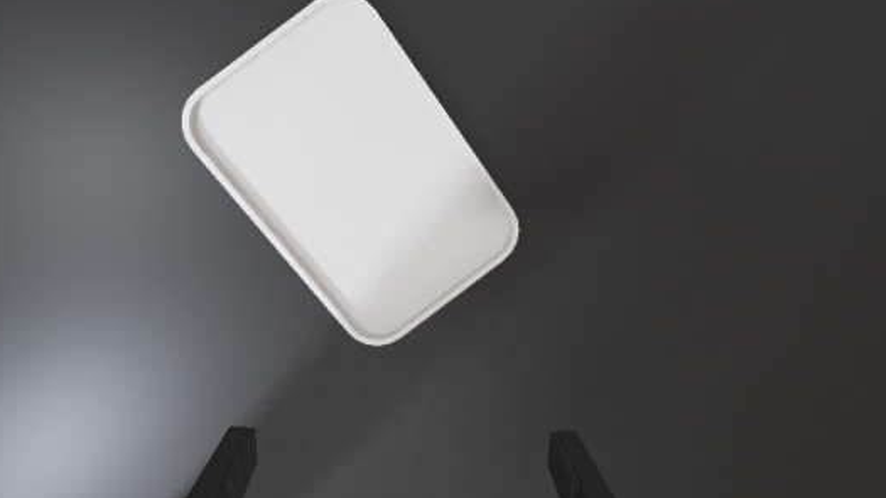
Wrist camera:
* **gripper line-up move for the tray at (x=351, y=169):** left 4.1 centimeters / up 3.4 centimeters
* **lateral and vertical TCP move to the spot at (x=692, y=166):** right 24.4 centimeters / up 2.9 centimeters
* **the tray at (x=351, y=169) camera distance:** 39.6 centimeters
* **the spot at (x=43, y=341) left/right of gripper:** left
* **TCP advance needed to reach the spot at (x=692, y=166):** 30.9 centimeters
